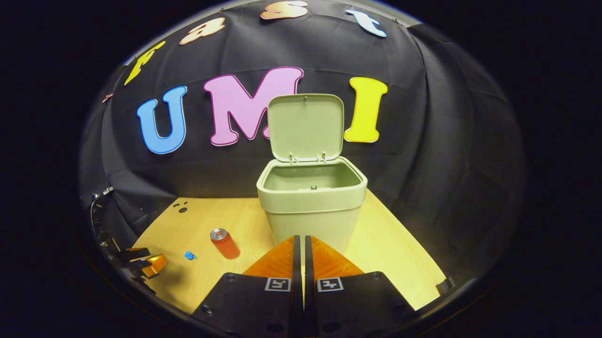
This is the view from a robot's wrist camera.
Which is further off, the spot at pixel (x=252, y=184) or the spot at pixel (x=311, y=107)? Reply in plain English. The spot at pixel (x=252, y=184) is farther.
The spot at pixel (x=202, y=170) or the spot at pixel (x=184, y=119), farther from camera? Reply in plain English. The spot at pixel (x=202, y=170) is further away.
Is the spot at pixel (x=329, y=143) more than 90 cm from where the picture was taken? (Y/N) N
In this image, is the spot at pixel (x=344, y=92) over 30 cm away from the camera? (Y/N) Y
